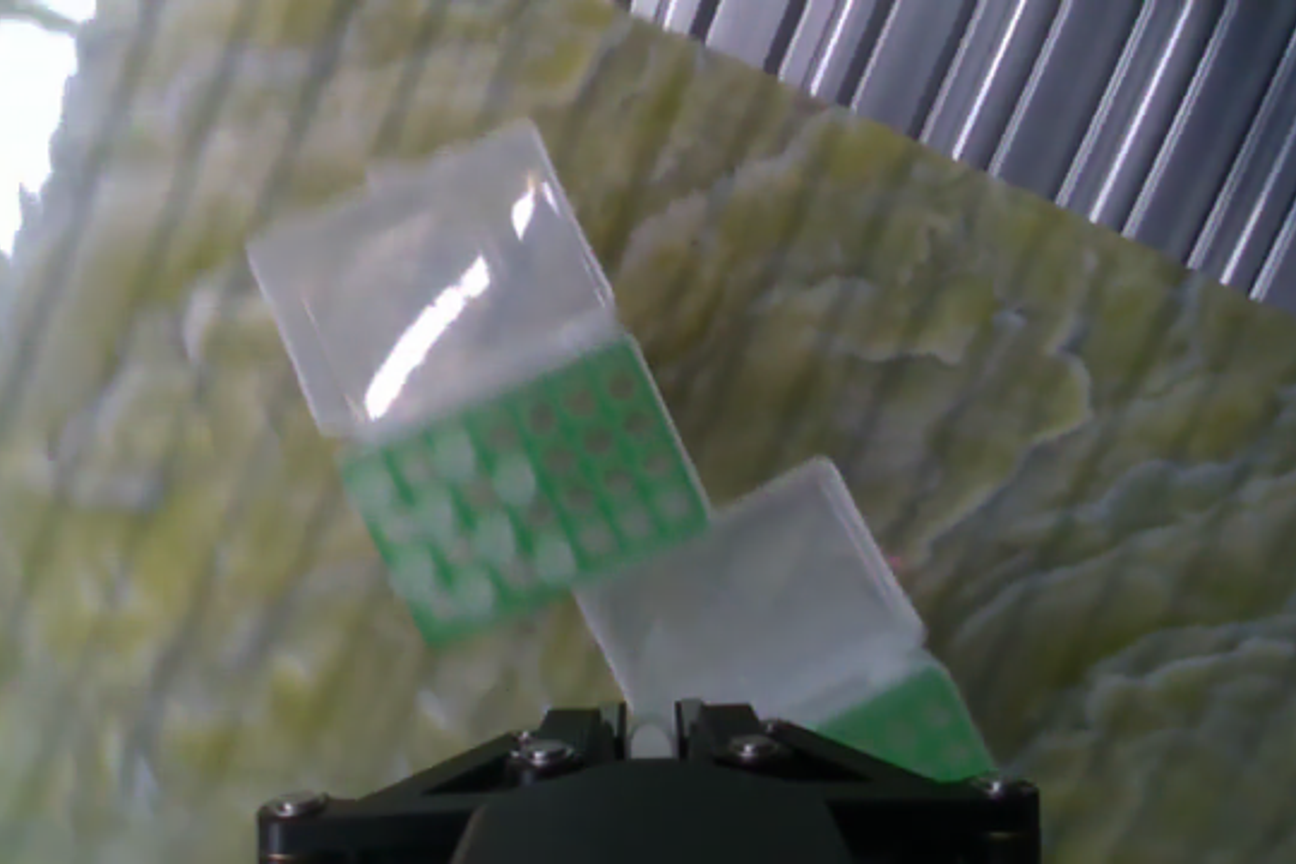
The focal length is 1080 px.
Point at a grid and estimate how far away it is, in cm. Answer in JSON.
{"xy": [536, 490], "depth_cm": 41.1}
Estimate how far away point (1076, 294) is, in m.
0.56
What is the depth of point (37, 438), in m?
0.53
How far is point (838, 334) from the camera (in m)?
0.55
